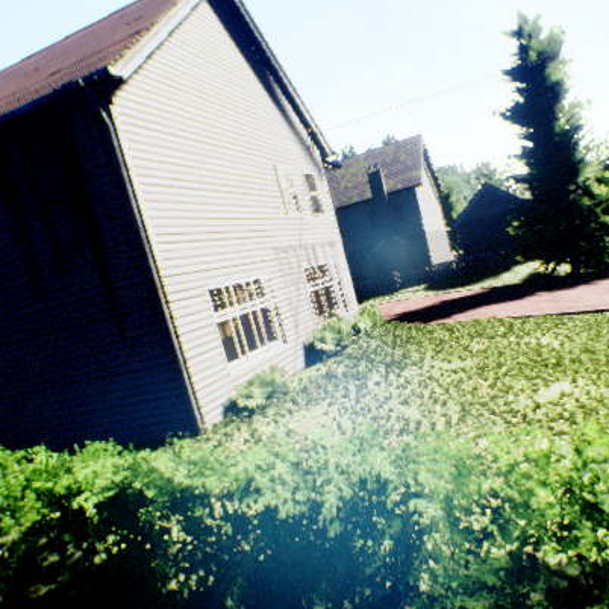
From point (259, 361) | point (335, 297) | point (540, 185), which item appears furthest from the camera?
point (540, 185)

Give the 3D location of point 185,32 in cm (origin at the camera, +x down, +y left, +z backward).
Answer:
(-660, 280, -1246)

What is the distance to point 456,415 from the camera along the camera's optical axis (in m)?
8.93

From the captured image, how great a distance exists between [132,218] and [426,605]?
8382 mm

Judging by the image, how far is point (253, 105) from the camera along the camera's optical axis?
14835mm

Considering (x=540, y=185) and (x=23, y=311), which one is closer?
(x=23, y=311)

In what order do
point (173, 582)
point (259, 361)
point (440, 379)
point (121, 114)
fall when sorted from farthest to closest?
point (259, 361) → point (440, 379) → point (121, 114) → point (173, 582)

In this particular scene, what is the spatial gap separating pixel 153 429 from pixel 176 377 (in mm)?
1353

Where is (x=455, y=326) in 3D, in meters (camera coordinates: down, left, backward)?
(0.81, -5.52, -17.06)

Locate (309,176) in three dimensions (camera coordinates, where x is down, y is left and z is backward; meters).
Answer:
(-4.65, -0.27, -17.91)

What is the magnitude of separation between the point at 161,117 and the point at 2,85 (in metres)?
6.54

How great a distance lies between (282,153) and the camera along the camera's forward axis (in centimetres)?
1590

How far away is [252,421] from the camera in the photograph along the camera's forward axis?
9.95 metres

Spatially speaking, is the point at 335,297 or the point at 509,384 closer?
the point at 509,384

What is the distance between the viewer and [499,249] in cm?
3284

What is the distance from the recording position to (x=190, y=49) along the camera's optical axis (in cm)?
1247

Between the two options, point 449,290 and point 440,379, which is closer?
point 440,379

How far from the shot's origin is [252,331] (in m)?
21.1

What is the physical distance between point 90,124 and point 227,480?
795 centimetres

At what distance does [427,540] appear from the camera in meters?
5.14

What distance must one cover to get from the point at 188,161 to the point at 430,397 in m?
7.51

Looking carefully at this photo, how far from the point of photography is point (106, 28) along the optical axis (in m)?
13.7

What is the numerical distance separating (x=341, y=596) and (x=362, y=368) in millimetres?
7297
